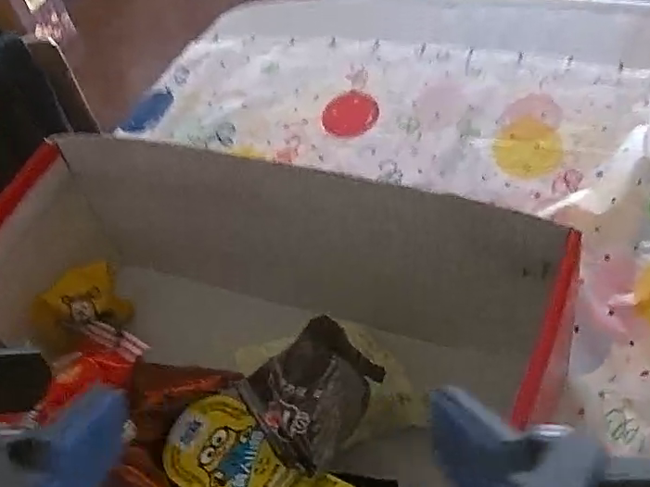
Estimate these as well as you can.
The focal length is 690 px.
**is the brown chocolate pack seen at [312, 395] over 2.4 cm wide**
Yes

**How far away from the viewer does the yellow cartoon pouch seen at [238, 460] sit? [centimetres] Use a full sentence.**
The distance between the lens and the yellow cartoon pouch seen at [238, 460] is 27.9 cm.

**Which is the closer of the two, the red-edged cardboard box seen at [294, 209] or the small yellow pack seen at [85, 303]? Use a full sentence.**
Measured from the camera, the closer of the red-edged cardboard box seen at [294, 209] and the small yellow pack seen at [85, 303] is the red-edged cardboard box.

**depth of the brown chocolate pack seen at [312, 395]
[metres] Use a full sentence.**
From where the picture was taken, the brown chocolate pack seen at [312, 395] is about 0.252 m away.

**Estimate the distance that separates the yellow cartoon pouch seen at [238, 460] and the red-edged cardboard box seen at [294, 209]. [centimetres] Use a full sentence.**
The red-edged cardboard box seen at [294, 209] lies at a distance from the yellow cartoon pouch seen at [238, 460] of about 11.6 cm.

